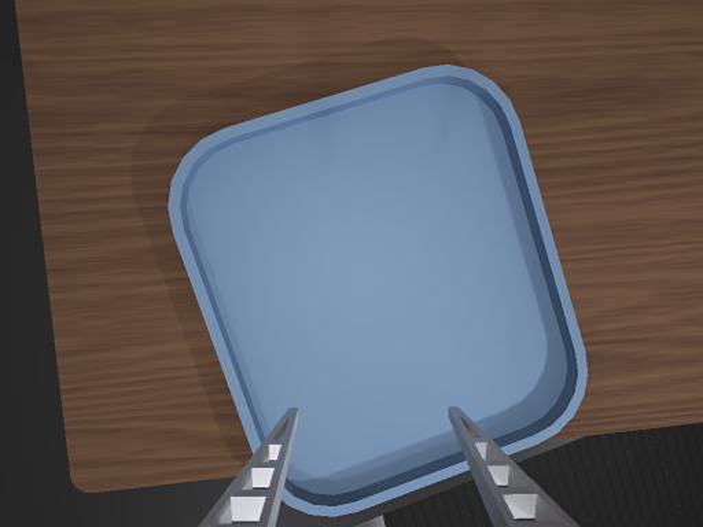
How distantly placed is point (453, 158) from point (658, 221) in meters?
0.176

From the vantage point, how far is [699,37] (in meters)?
0.296

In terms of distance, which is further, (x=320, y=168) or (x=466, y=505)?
(x=466, y=505)

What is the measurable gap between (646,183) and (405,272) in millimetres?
206

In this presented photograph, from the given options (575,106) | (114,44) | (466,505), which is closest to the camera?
(114,44)

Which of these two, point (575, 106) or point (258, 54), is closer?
point (258, 54)

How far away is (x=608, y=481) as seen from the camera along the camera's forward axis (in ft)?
3.470

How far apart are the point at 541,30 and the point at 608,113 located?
82 mm

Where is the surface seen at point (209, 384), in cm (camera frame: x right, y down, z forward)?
(-10.6, 9.0, 27.9)

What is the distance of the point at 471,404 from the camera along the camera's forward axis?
0.293 metres

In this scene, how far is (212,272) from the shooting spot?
0.272 m

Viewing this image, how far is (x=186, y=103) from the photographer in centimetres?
26.8

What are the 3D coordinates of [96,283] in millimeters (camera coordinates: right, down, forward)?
(-183, 14, 269)

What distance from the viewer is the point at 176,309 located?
0.275 m

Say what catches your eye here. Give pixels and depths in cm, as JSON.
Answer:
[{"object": "tray", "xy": [381, 283], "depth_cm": 28.3}]

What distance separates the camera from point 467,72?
26.7cm

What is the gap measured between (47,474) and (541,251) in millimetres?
400

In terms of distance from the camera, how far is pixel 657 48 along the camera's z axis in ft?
0.964
